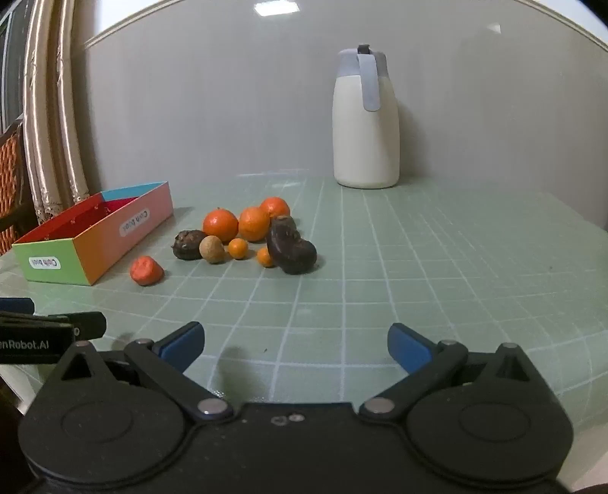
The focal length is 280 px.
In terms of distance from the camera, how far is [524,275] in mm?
206

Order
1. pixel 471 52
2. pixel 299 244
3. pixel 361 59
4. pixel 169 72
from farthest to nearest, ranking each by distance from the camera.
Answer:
pixel 169 72 → pixel 471 52 → pixel 361 59 → pixel 299 244

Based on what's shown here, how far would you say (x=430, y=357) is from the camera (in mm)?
85

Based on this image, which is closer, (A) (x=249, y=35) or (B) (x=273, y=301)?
(B) (x=273, y=301)

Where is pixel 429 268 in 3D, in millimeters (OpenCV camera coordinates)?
(123, 9, 239)

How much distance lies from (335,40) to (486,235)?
49.5cm

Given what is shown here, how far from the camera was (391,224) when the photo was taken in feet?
1.108

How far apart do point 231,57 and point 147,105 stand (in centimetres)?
26.3

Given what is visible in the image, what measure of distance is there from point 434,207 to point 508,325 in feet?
0.894

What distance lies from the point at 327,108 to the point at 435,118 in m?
0.239

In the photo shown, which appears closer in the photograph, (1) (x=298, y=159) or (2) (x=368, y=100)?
(2) (x=368, y=100)

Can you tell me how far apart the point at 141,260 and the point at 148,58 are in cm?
64.6

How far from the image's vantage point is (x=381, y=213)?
14.68 inches

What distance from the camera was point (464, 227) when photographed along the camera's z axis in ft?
1.046

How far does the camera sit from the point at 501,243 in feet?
0.882

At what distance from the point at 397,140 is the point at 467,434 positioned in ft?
1.673

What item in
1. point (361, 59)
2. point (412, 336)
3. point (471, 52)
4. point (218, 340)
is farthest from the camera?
point (471, 52)

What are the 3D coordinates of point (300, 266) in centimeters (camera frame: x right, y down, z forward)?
(0.4, 0.6, 24.1)

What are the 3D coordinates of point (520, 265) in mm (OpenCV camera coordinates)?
(230, 7, 222)

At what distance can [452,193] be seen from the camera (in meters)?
0.448

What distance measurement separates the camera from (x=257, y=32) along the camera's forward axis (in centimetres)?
48.1

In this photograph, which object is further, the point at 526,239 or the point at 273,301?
the point at 526,239

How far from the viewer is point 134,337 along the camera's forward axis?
178 millimetres
